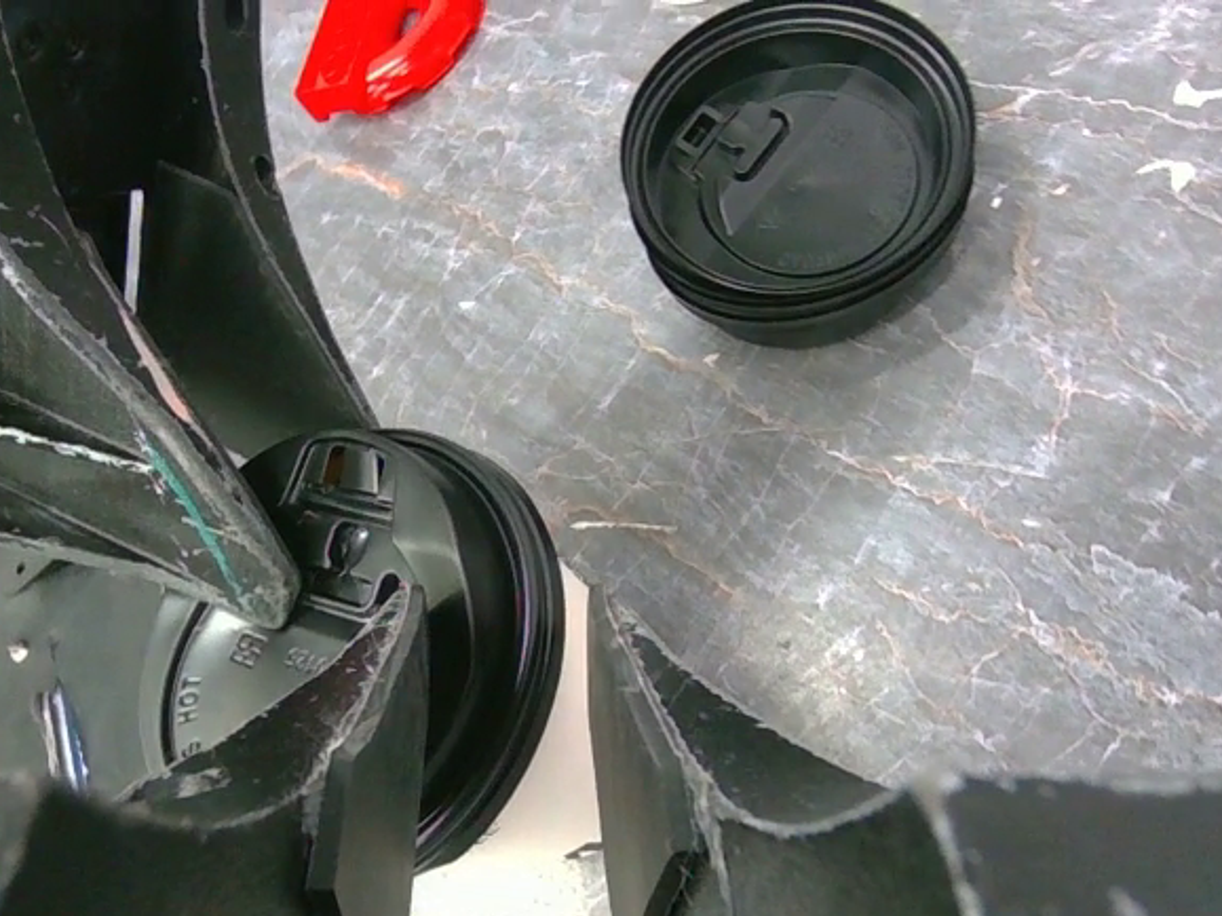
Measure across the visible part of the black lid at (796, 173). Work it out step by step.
Actual size ≈ 9.1 cm
Edges: (623, 173), (971, 173)
Size in pixels = 971 - 623 = 348 px
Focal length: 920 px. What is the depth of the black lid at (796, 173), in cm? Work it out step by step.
Distance from the camera = focal length * actual size / size in pixels = 920 * 9.1 / 348 = 24.1 cm
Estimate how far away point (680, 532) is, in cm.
26.7
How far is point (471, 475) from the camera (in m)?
0.164
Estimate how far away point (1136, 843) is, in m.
0.032
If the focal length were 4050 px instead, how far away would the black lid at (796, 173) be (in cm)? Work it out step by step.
Distance from the camera = focal length * actual size / size in pixels = 4050 * 9.1 / 348 = 105.9 cm
